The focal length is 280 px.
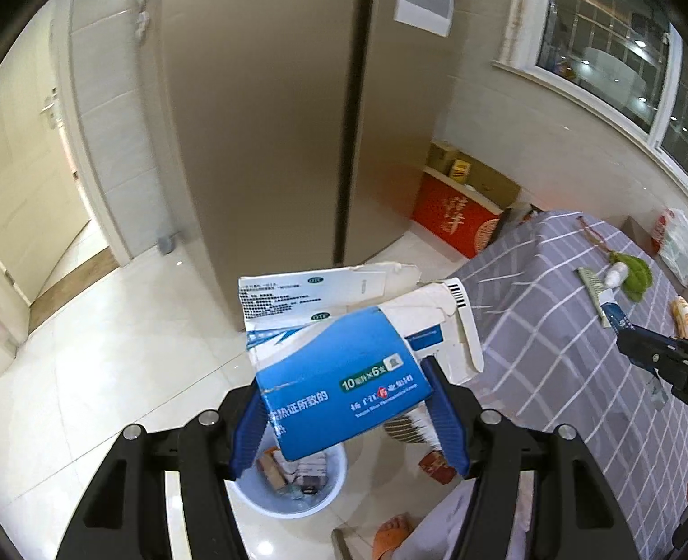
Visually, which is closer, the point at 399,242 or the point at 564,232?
the point at 564,232

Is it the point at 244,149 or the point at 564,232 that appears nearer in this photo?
the point at 564,232

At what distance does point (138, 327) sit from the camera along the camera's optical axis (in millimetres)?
875

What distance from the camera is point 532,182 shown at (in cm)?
103.2

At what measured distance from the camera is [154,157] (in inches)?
35.16

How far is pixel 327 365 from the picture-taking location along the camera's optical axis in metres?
0.10

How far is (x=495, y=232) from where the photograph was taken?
1.14m

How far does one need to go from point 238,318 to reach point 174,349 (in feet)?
0.97

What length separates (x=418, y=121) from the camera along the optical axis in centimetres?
83.2

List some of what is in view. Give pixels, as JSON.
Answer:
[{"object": "white tiled floor", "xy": [97, 352]}, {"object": "orange slipper", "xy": [391, 537]}, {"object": "pale blue trash bin", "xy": [332, 478]}]

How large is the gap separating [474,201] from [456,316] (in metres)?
1.12

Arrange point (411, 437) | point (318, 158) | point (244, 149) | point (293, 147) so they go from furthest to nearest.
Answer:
point (318, 158), point (293, 147), point (244, 149), point (411, 437)

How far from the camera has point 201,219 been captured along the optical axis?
550 millimetres

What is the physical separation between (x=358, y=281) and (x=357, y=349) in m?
0.04

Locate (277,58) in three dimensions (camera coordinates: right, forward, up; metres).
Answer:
(-0.133, 0.411, 0.442)

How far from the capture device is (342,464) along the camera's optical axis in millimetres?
463

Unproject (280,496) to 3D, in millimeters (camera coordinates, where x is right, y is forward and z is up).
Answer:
(-168, 542, -557)

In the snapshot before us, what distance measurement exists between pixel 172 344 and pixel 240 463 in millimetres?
1010
